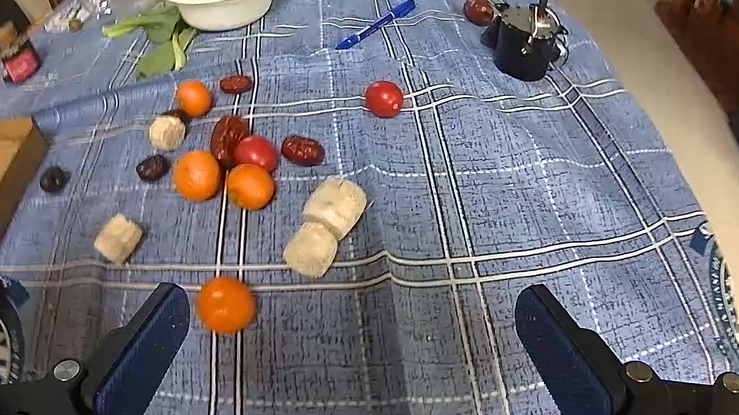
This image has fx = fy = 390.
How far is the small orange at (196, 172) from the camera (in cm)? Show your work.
Physical size ≈ 3.5 cm
Edges: (196, 150), (196, 200)
Apparent size = 200 - 150 = 50 px
Depth = focal length * physical size / apparent size = 390 * 3.5 / 50 = 27.3 cm
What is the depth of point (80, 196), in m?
0.280
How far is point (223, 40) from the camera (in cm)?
41.6
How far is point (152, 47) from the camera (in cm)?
42.6
